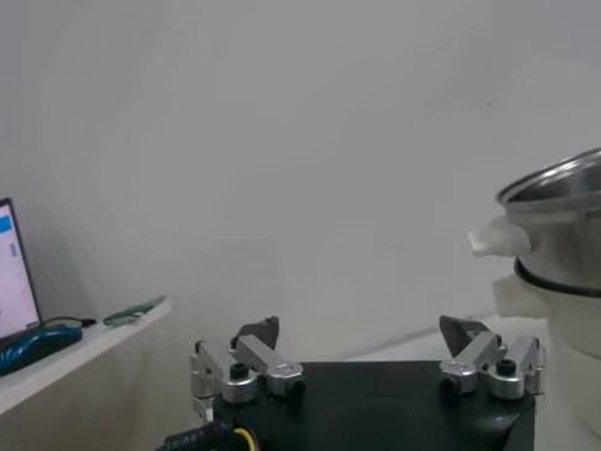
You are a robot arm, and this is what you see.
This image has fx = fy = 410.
I want to know how far point [45, 264] is from the camera. -> I'd say 0.855 metres.
How far is point [244, 204] from me, looking through this camera? -> The depth is 0.734 metres.
What distance is point [344, 289] from the camera at? -> 0.710 metres from the camera.
Based on this photo, what's the distance between point [45, 264] and point [299, 315]? -> Just about 0.530 metres.
camera to point [45, 275] distance pls -> The depth is 0.859 metres.
What's the distance from my viewpoint to point [25, 85]? -> Approximately 0.811 metres.
Tell me how far into the scene point [375, 244] sits, measured from the camera. -> The camera is 0.685 metres from point [375, 244].
